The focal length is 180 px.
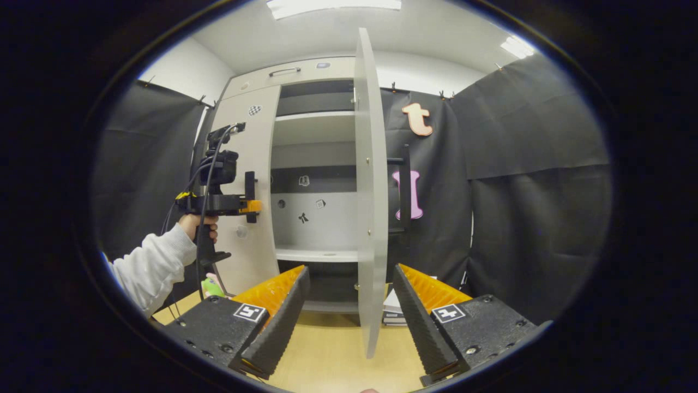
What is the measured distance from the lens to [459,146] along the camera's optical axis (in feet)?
1.109

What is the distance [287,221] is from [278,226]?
17mm

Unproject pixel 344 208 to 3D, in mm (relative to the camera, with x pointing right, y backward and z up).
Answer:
(-9, -261, -13)

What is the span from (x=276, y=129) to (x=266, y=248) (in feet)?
0.500

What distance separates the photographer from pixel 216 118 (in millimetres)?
142

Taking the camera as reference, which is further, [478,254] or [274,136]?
[478,254]

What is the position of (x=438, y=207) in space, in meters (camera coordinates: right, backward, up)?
(0.191, -0.346, -0.017)

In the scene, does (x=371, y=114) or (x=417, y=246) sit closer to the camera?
(x=371, y=114)

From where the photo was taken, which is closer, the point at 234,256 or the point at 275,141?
the point at 234,256

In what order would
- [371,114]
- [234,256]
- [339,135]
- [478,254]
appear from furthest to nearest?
1. [478,254]
2. [339,135]
3. [234,256]
4. [371,114]

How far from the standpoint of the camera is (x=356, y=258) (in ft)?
0.565

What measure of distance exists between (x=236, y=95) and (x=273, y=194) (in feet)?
0.593

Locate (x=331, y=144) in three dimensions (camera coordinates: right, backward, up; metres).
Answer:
(-0.029, -0.254, 0.098)

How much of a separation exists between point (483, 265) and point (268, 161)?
0.465 m

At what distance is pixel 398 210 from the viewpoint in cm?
34.4

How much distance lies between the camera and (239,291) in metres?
0.163

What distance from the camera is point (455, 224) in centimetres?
34.3

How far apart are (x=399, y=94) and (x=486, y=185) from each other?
12.72 inches

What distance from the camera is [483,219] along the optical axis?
0.302 m

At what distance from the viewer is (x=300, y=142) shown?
0.248 meters

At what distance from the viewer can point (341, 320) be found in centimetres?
20.3

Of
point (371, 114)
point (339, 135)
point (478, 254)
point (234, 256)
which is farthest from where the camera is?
point (478, 254)
